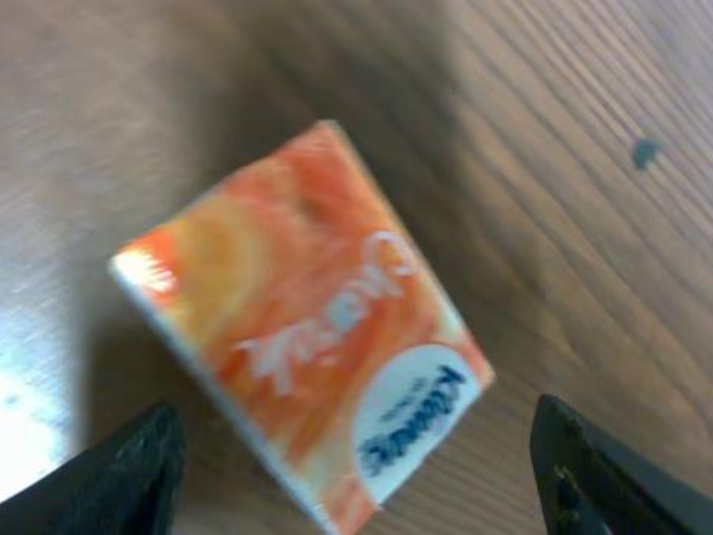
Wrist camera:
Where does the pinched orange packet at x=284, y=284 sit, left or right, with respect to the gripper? left
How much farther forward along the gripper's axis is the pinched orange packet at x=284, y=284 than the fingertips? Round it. 1 cm
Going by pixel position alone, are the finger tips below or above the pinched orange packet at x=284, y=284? below
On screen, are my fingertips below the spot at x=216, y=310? yes
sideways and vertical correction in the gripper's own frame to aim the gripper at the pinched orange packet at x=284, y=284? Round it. 1 cm to the left, 3 cm up
